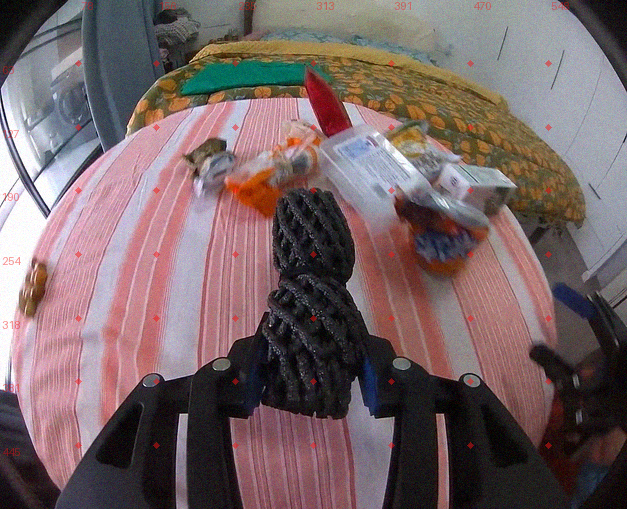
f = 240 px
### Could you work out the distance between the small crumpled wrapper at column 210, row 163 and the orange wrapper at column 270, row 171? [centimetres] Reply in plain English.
Around 5.7 cm, point to point.

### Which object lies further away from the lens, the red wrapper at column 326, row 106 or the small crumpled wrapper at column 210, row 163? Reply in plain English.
The more distant is the red wrapper.

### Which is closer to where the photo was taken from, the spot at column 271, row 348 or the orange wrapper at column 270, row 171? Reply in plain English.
The spot at column 271, row 348 is closer to the camera.

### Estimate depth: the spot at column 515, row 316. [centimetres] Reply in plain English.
16.3 cm or so.

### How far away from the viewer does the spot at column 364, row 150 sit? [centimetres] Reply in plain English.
Depth: 18.4 cm.

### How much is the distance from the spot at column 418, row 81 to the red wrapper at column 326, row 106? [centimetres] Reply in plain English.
That's roughly 81.8 cm.

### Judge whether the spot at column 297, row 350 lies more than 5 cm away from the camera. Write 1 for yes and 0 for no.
1

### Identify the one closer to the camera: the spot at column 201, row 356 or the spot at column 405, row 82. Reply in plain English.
The spot at column 201, row 356 is closest.

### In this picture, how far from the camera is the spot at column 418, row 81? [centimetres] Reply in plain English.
Estimated at 67.2 cm.

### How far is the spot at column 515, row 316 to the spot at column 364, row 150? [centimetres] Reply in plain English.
Somewhere around 21.0 cm.

